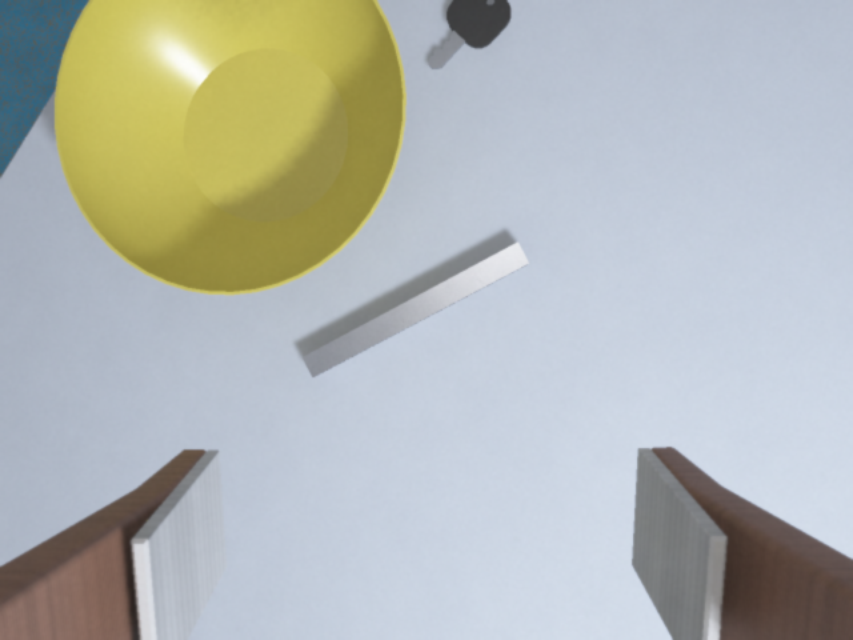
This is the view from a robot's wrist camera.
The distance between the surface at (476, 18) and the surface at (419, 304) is 13 cm.
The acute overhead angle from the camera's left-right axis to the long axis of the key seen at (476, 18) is 46°.
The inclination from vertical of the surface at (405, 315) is 90°.
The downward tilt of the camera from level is 82°.
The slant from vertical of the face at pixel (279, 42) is 49°.
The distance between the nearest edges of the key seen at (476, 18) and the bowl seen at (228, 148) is 3 cm.
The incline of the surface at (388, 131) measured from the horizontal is 55°.
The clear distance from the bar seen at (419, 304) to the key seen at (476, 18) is 9 cm.
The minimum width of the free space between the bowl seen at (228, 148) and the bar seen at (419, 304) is 4 cm.
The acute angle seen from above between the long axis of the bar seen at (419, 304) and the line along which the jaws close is 27°.
